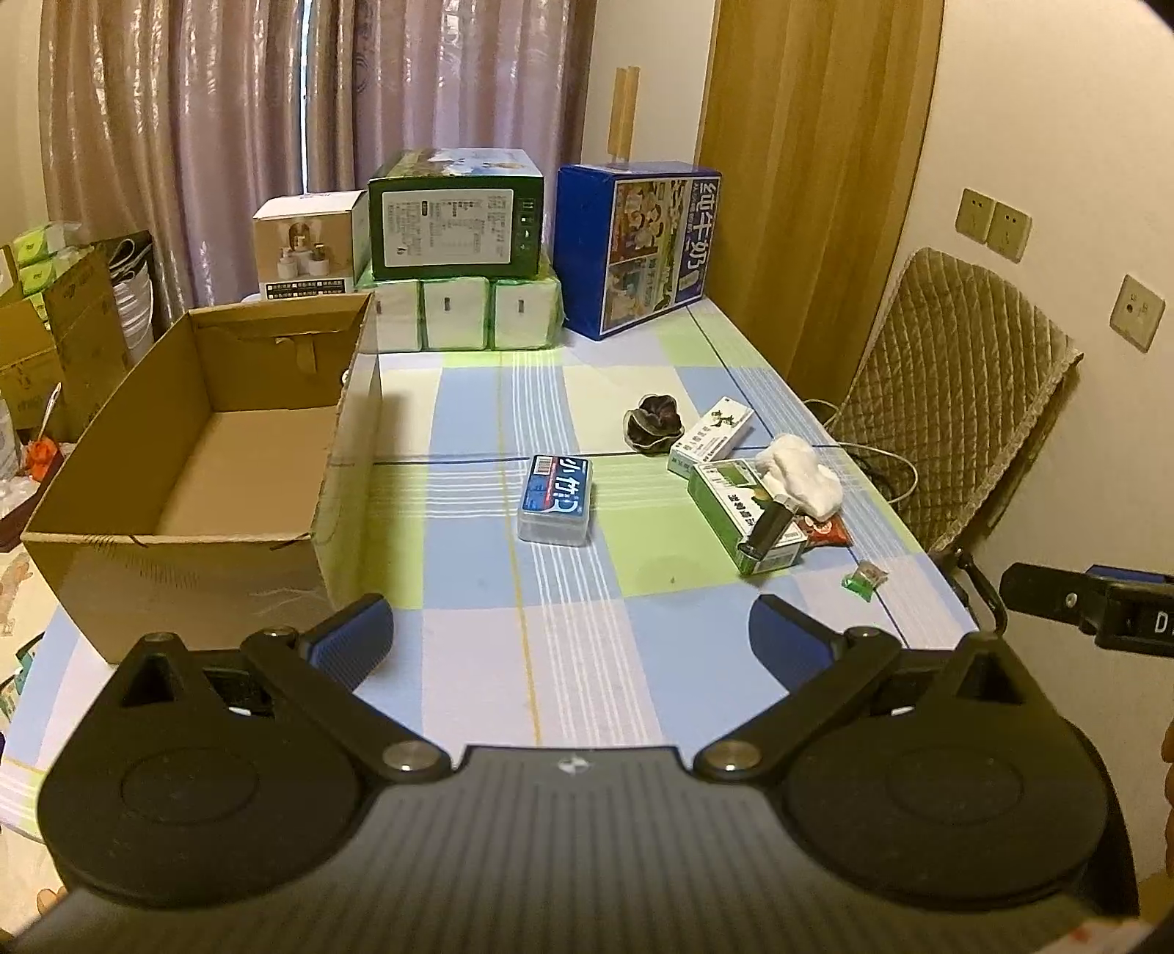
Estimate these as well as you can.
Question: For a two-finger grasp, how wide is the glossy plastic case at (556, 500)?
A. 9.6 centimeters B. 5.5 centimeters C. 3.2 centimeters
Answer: B

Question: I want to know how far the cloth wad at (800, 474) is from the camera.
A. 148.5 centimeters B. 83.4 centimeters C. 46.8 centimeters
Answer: C

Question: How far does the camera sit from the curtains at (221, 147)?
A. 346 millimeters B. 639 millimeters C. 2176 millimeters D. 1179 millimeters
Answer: D

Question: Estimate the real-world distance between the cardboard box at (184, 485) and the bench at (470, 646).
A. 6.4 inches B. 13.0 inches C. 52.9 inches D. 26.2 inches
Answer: B

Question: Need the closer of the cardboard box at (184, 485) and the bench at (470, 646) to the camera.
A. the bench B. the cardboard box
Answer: A

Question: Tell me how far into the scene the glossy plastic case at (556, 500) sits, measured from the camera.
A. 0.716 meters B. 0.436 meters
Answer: B

